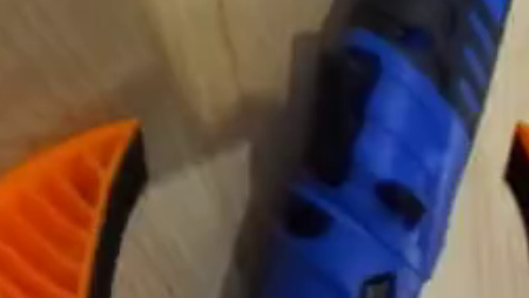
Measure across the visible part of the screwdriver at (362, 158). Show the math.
Real size ≈ 4.4 cm
Edges: (304, 140), (456, 188)
Size in pixels = √((456 − 304)² + (188 − 140)²) = 159 px
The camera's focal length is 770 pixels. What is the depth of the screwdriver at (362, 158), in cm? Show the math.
Distance = focal length × real size ÷ size in pixels = 770 × 4.4 ÷ 159 = 21.3 cm
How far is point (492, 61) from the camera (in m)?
0.209
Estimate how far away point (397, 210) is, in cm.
20.7
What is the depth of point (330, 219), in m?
0.207
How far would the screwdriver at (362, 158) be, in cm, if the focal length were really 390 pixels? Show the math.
Distance = focal length × real size ÷ size in pixels = 390 × 4.4 ÷ 159 = 10.8 cm
